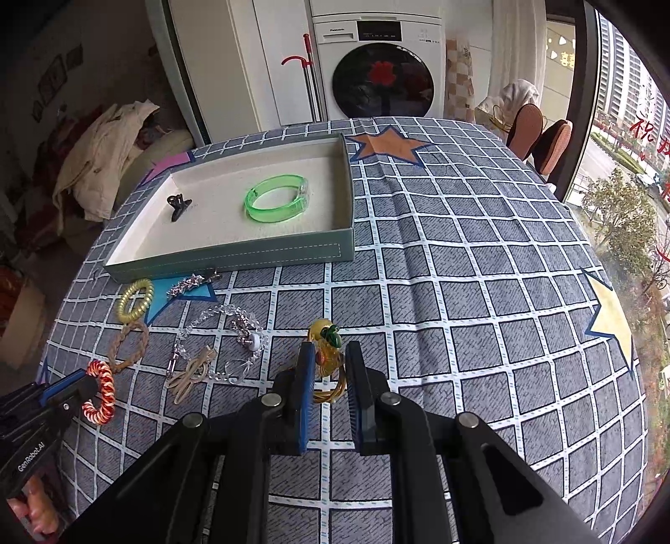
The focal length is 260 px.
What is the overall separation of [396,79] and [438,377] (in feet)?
4.217

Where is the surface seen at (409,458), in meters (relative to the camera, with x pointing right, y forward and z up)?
(0.019, 0.049, -0.041)

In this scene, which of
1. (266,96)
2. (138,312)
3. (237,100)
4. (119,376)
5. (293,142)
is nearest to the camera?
(119,376)

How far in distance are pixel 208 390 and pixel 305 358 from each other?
0.110 m

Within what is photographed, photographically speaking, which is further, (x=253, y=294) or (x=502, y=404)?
(x=253, y=294)

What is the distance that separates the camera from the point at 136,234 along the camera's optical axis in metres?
0.276

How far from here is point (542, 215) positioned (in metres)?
0.224

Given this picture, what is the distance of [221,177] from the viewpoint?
34.4cm

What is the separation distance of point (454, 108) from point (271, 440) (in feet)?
4.899

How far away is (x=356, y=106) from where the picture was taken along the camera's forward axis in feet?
3.382

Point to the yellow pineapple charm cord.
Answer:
[324, 355]

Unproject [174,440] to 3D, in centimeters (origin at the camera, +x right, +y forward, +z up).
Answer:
(-4.2, 5.2, -4.2)

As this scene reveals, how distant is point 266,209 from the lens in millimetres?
247

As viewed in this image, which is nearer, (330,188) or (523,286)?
(523,286)

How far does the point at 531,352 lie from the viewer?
144 mm

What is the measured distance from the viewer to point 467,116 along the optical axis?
993 millimetres

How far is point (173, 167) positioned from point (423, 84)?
1.145 m

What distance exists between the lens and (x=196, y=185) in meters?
0.348
